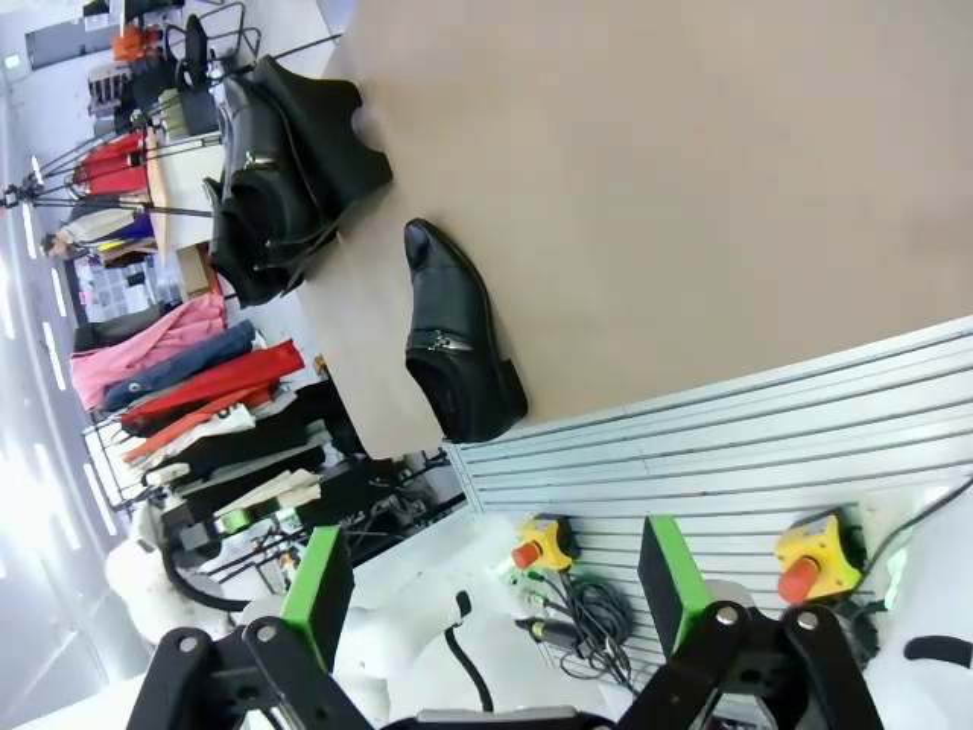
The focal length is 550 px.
The estimate for the length of the shoe located at 475,391 is 10.8 inches.
The true width of the shoe located at 475,391 is 3.9 inches.
From the viewpoint of this photo, the shoe located at 475,391 is 23.5 inches away.
